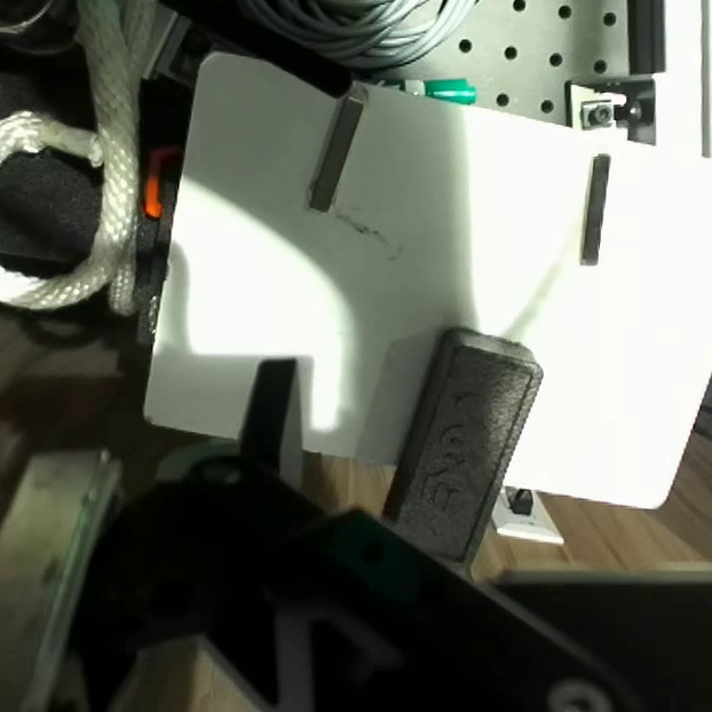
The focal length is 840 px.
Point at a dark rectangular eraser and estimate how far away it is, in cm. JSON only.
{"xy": [464, 438], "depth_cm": 43.9}
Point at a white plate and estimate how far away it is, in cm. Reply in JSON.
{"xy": [634, 368], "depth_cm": 46.5}
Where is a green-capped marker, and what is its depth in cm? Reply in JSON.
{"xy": [451, 91], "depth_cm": 44.7}
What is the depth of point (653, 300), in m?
0.454
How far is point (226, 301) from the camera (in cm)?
43.8
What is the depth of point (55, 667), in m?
0.080
